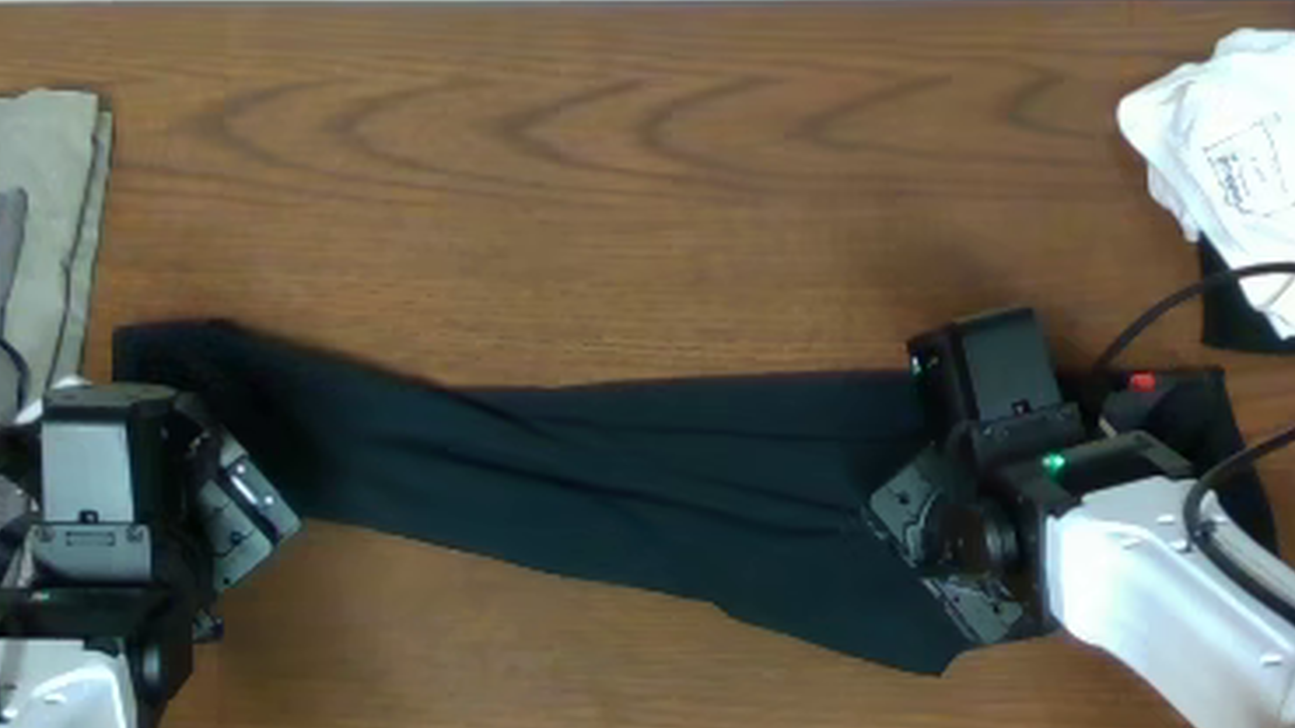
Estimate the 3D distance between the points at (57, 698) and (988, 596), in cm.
48.2
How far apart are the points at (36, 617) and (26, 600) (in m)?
0.02
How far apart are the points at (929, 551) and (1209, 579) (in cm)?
26.6
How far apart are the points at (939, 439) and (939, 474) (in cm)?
9.0
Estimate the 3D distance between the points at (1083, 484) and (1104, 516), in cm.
2.9
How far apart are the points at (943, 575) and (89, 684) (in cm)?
44.9
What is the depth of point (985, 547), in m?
0.66
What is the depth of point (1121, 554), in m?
0.60
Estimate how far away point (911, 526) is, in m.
0.84
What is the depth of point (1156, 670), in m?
0.59
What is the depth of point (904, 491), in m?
0.84
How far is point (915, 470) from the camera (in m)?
0.84
